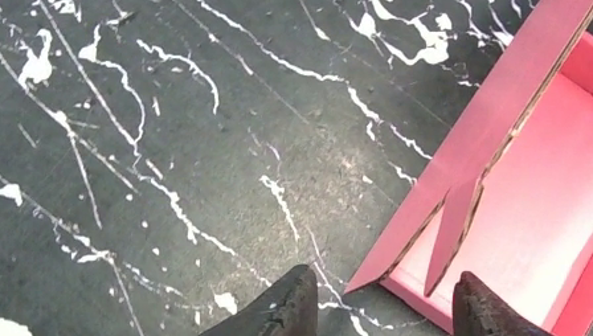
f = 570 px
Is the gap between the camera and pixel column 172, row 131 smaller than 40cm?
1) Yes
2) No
1
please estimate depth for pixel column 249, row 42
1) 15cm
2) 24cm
2
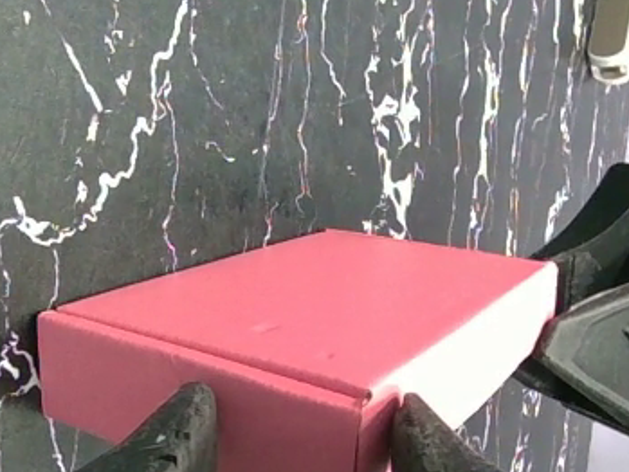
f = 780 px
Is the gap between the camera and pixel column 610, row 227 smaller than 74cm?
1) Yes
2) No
1
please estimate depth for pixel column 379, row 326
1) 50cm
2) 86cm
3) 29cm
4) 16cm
4
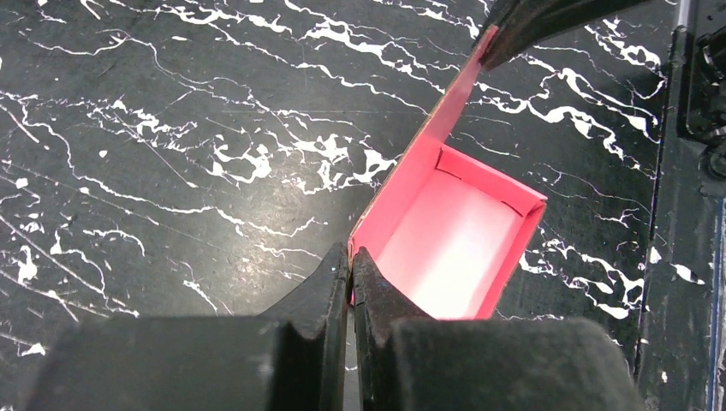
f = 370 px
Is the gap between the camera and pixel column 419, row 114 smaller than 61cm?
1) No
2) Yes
2
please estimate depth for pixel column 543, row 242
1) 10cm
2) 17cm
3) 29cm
3
